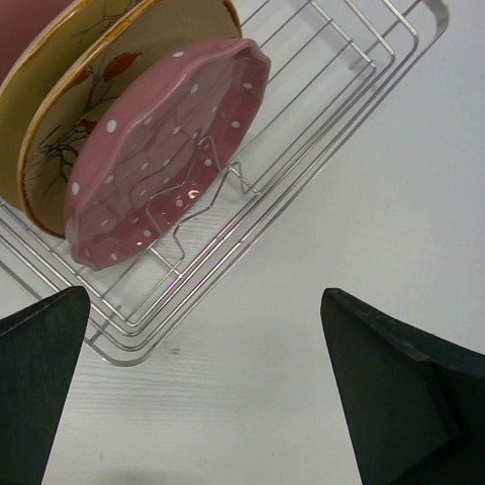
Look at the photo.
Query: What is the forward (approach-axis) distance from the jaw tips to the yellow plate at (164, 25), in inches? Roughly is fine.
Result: 6 in in the pointing direction.
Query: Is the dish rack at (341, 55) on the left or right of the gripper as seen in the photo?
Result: It's right for the dish rack at (341, 55).
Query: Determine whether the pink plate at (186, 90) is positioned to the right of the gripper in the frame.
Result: no
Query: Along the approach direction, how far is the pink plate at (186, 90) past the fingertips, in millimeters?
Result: That'd be 112 mm.
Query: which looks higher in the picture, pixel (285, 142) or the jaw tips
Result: Pixel (285, 142) is higher in the picture.
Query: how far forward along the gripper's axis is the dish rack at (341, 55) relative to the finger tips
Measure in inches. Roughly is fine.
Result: 14 in ahead.
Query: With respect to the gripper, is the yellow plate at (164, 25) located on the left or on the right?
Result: Left, as far as I can tell.
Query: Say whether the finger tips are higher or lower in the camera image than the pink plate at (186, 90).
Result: The finger tips are lower in the camera image.
